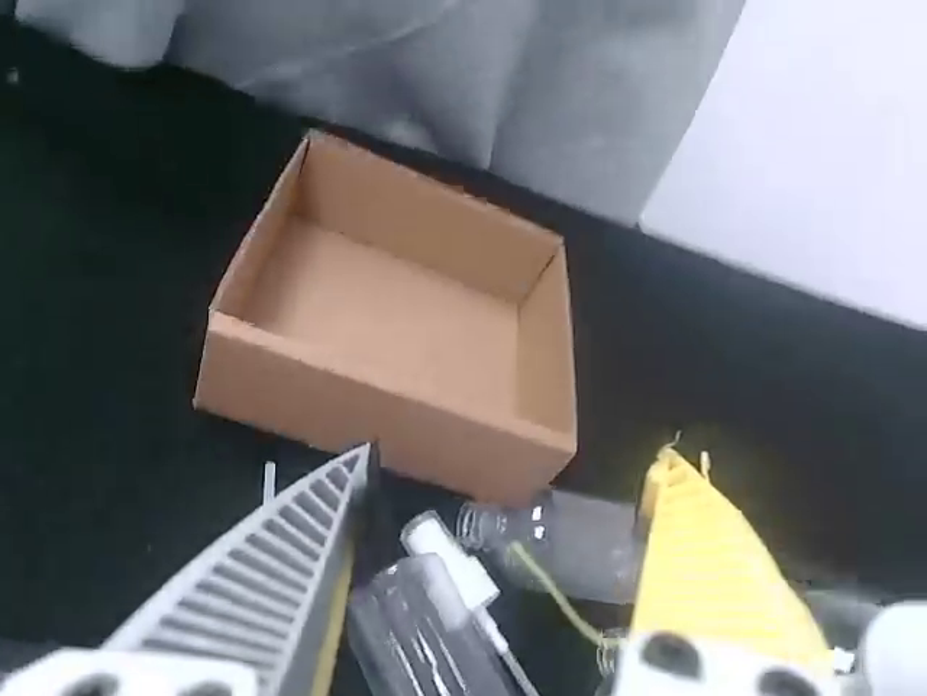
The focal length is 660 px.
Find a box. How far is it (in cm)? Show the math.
Position in the image: (384, 427)
Opposite edges: (230, 261), (574, 371)
Span in the image = √((574 - 230)² + (371 - 261)²) = 361 px
True span ≈ 16.5 cm
Depth = focal length × true span / span in the image = 660 × 16.5 / 361 = 30.2 cm
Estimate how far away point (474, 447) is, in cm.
28.0
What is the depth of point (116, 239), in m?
0.329
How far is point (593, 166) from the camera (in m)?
0.513
